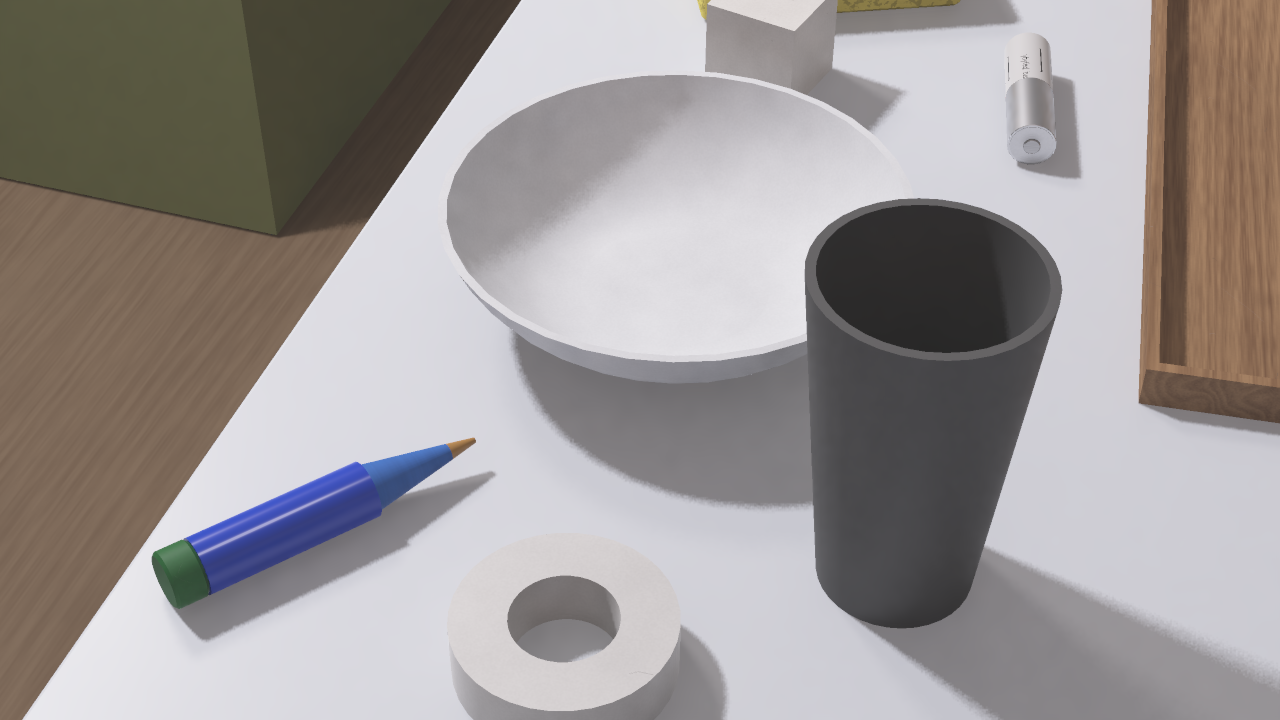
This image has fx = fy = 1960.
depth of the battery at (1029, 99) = 75 centimeters.
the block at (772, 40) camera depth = 75 centimeters.
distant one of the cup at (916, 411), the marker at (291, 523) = The marker.
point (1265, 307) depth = 68 centimeters.
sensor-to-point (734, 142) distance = 72 centimeters.
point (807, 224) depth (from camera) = 70 centimeters.
